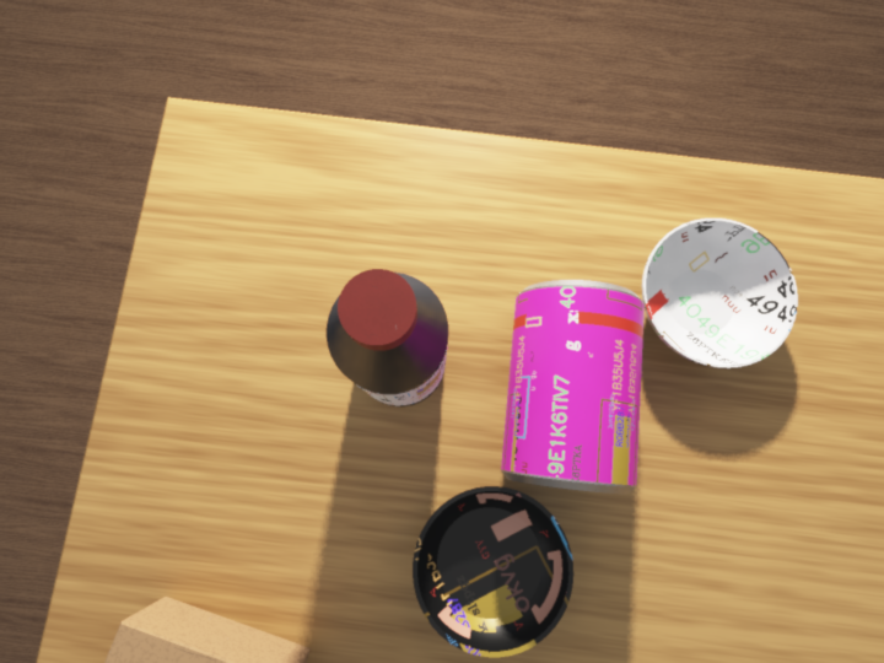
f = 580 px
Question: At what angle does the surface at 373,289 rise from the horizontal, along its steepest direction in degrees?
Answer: Around 0 deg

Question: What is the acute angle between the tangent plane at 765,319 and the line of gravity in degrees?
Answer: Around 47 deg

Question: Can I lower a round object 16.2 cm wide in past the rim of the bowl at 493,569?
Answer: No

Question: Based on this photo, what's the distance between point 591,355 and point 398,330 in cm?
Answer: Around 12.5 cm

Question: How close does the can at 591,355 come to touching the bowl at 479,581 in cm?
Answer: Around 0.5 cm

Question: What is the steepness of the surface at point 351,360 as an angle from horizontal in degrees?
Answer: Around 64 deg

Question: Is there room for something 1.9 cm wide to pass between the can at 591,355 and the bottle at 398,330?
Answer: Yes

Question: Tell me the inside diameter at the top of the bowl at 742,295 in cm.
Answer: Around 9.2 cm

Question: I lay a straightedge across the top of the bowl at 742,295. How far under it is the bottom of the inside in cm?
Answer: Around 2.6 cm

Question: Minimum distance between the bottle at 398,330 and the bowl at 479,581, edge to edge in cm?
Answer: Around 5.9 cm

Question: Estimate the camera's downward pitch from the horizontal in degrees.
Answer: Around 79 deg

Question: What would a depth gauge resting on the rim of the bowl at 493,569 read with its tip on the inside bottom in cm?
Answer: Around 2.0 cm

